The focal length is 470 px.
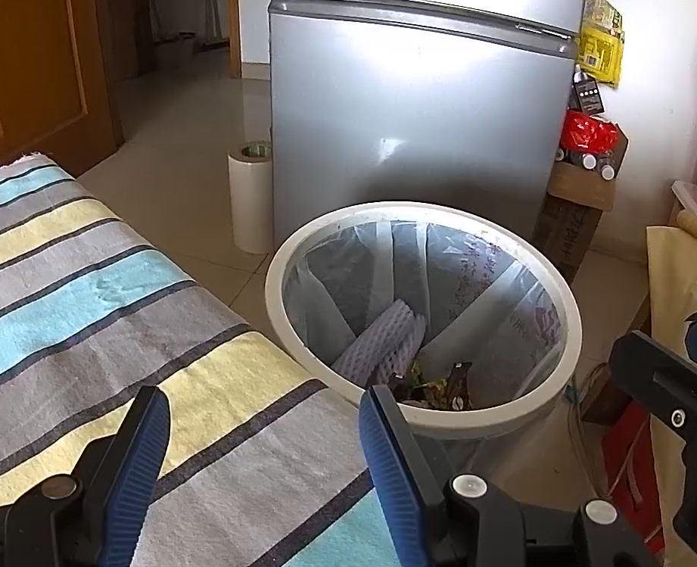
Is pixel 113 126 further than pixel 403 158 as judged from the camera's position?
Yes

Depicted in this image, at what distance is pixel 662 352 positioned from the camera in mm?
119

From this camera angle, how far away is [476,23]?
57.6cm

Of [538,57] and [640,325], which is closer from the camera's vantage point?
[538,57]

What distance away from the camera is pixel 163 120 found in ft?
6.125

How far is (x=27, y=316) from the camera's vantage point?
222mm

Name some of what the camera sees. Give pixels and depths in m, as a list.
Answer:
- paper roll (250,200): 1.047 m
- white round trash bin (565,303): 0.340 m
- silver fridge (425,49): 0.611 m

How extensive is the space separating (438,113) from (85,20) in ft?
4.247

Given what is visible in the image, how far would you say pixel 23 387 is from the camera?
185 mm

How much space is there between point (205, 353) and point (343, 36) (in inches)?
22.94

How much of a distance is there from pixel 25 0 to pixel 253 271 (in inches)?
42.67

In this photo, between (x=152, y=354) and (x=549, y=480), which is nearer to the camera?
(x=152, y=354)

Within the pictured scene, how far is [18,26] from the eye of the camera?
0.949 metres

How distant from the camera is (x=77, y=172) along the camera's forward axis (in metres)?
1.396

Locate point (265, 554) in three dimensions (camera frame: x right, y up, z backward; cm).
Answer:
(-2.7, -9.9, -14.7)

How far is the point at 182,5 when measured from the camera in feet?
9.476

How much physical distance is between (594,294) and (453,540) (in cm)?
123.6

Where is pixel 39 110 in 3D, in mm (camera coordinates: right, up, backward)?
(-945, 552, -1147)
